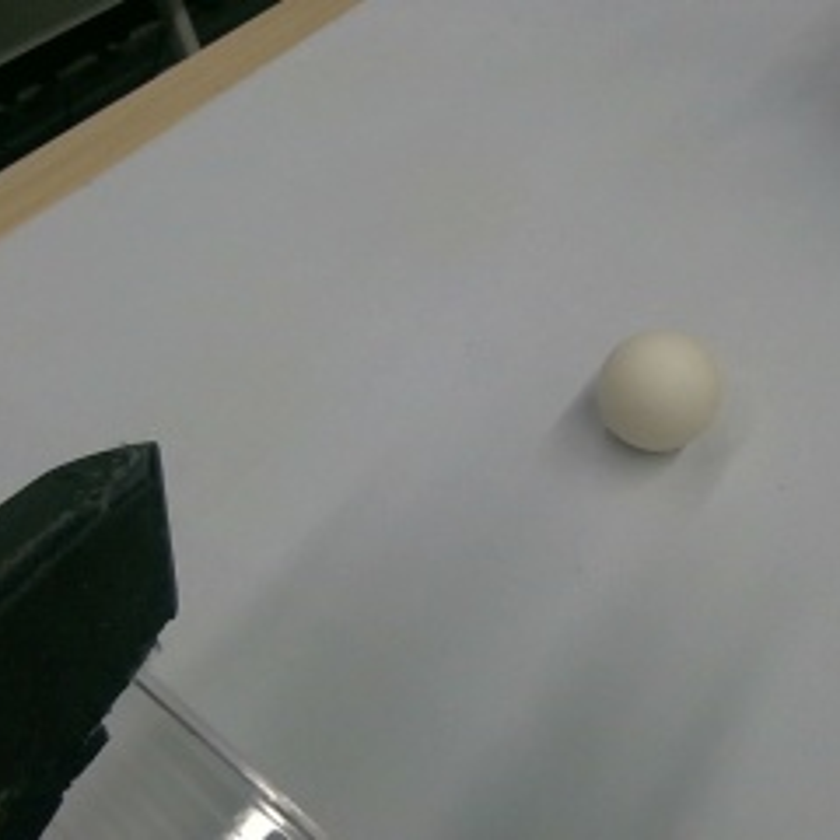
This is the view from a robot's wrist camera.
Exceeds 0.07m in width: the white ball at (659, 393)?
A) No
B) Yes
A)

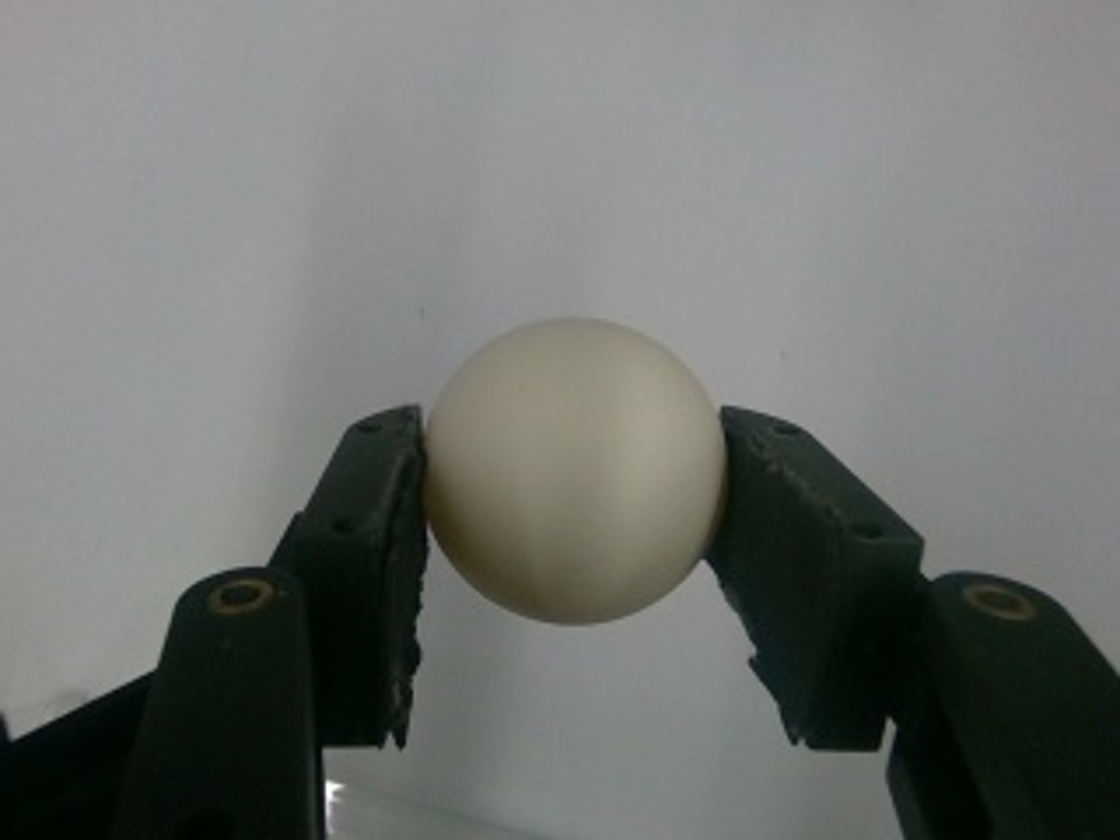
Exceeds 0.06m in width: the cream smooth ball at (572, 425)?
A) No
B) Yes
A)

